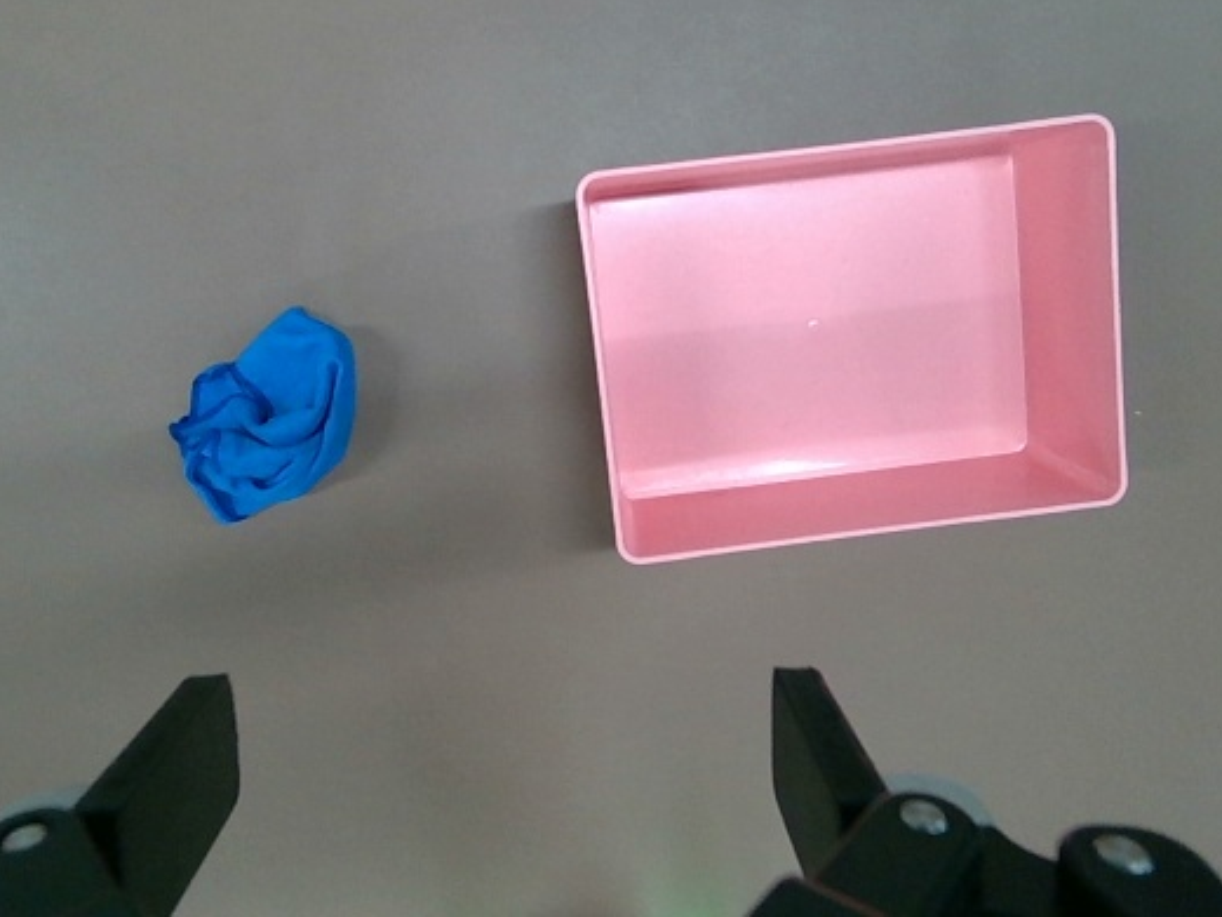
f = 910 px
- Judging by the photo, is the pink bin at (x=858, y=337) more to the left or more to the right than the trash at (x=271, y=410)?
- Right.
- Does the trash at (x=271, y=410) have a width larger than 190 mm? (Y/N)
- N.
